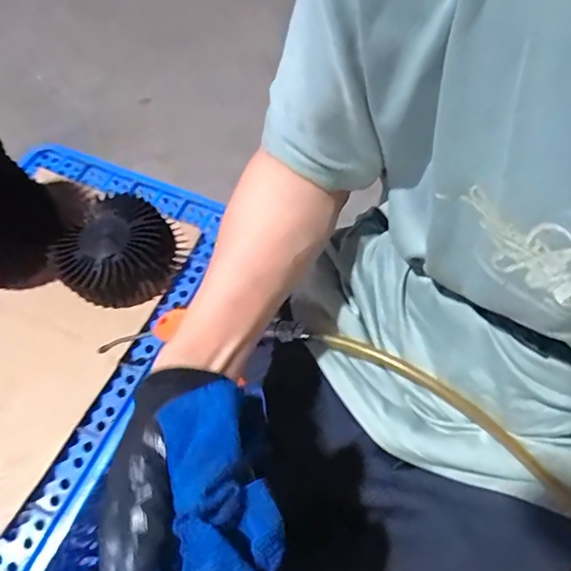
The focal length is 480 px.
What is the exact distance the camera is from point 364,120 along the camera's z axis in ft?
1.044

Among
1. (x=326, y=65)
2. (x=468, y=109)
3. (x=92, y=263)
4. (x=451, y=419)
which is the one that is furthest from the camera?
(x=92, y=263)

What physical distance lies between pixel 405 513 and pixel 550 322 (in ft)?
0.678

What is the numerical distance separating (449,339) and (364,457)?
0.446ft

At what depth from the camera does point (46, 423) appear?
0.599m

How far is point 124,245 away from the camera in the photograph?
65.4cm

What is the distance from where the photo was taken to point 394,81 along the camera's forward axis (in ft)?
0.901

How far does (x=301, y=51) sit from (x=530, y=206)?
175 mm

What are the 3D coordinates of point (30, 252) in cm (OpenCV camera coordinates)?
(-35.5, -4.6, 67.5)

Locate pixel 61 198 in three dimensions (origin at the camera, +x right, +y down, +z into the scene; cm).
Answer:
(-33.2, -12.9, 71.8)

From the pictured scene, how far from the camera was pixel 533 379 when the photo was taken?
1.169 feet

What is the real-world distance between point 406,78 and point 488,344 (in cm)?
20.4

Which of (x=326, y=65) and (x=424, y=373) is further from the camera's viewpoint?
(x=424, y=373)

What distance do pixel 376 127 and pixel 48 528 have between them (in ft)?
1.764

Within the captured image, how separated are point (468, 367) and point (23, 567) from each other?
0.502 metres

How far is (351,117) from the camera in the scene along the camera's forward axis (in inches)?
12.61

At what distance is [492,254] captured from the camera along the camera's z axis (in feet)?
0.947

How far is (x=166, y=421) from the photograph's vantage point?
0.261 m

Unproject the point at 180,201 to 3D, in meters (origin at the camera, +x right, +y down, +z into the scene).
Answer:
(-0.165, -0.132, 0.761)

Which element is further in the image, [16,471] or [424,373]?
[16,471]

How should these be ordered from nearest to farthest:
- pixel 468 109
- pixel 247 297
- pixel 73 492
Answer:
pixel 468 109, pixel 247 297, pixel 73 492

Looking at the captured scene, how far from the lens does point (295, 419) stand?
0.447 meters

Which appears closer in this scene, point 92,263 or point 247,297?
point 247,297
